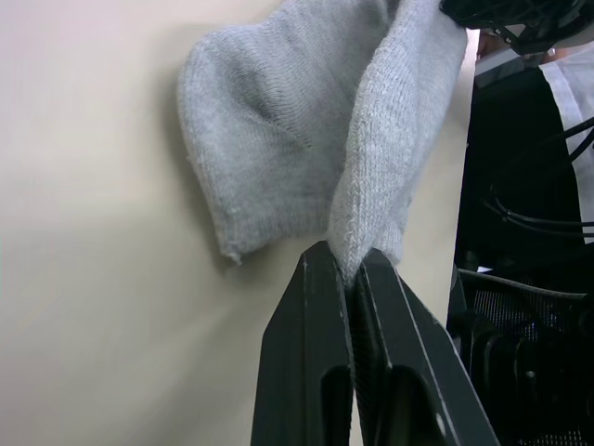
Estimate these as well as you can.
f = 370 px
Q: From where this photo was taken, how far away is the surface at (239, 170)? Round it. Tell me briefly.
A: The depth is 10 cm.
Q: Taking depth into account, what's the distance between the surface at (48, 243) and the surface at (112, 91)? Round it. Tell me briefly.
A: They're about 4 cm apart.
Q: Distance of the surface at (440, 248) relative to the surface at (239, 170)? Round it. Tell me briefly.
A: About 13 cm, straight-line.
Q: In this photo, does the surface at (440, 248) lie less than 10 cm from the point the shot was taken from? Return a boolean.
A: false
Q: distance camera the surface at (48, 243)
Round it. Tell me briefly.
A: Roughly 8 cm.
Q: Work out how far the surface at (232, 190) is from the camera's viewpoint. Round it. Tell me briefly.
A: Somewhere near 10 cm.
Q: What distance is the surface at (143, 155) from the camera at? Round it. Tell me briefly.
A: Maybe 9 cm.
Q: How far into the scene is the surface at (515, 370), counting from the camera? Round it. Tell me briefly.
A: About 29 cm from the camera.
